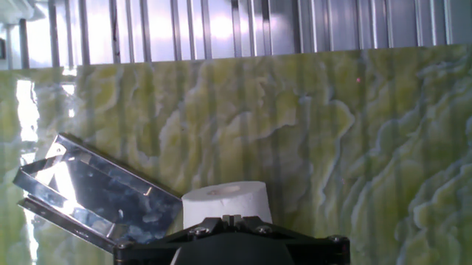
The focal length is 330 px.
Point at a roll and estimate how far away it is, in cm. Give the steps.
Location: (234, 198)
Endpoints: (183, 207), (268, 201)
Apparent size = sqrt((268 - 183)^2 + (207 - 201)^2) = 85 px
Real size: about 9.2 cm
Distance = focal length * real size / apparent size = 330 * 9.2 / 85 = 35.7 cm
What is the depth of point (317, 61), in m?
0.44
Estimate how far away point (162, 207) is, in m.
0.43
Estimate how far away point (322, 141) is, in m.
0.44
